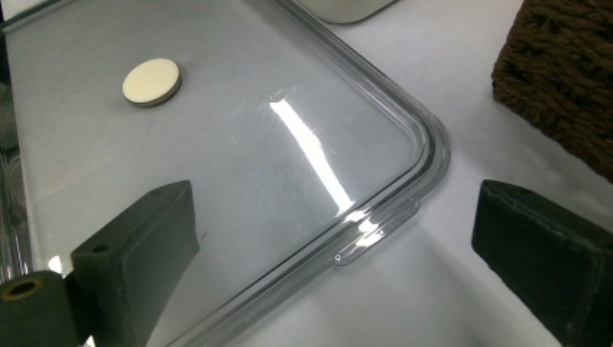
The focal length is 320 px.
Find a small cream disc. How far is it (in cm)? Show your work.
Pixel: (151, 81)
Endpoints: (124, 96), (180, 68)
Span in the image = √((180 − 124)² + (96 − 68)²) = 63 px
True span ≈ 3.6 cm
Distance = focal length × true span / span in the image = 320 × 3.6 / 63 = 18.3 cm
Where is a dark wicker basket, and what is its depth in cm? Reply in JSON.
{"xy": [571, 80], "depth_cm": 11.6}
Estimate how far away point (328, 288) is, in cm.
11.9
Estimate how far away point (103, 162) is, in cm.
16.7
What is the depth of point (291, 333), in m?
0.113
